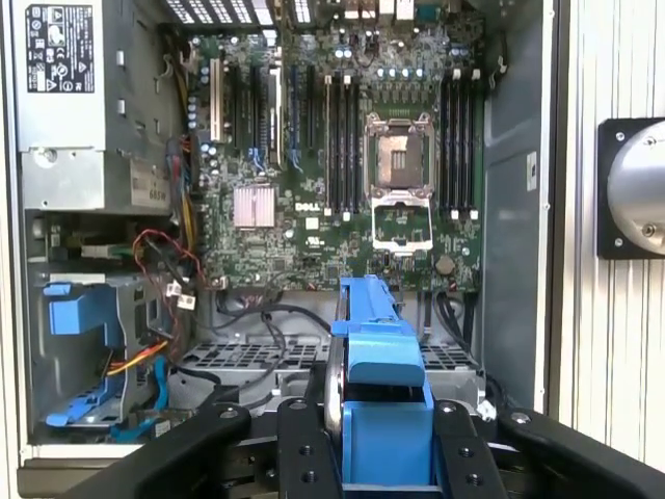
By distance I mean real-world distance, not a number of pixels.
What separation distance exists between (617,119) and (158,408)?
0.56 metres

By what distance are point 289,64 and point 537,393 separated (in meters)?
0.39

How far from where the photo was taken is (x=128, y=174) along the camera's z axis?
33.8 centimetres

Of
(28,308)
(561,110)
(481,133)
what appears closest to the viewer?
(561,110)

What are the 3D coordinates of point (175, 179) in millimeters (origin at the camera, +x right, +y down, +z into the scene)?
(-149, -68, 379)

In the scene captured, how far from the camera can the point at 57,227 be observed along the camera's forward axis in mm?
338

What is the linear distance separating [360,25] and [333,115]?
10.0cm

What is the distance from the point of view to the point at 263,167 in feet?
1.46

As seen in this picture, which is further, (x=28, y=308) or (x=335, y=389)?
(x=28, y=308)

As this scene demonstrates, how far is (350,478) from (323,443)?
0.046ft

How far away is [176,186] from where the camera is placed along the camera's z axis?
1.246 ft

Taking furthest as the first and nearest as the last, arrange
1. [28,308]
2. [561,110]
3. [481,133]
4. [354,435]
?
[481,133]
[28,308]
[561,110]
[354,435]

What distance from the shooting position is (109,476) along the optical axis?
0.08 m

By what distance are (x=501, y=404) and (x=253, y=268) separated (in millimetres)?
284

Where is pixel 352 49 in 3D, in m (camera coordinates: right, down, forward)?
(0.020, -0.218, 0.436)

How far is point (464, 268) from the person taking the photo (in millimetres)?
453

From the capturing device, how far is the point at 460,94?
1.433ft

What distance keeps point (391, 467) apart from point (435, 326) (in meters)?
0.40

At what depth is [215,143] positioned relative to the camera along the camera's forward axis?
0.45m

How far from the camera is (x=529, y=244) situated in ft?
1.07

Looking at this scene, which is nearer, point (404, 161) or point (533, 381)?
point (533, 381)

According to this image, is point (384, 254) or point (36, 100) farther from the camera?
point (384, 254)

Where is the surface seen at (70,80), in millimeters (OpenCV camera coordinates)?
(-197, -128, 300)
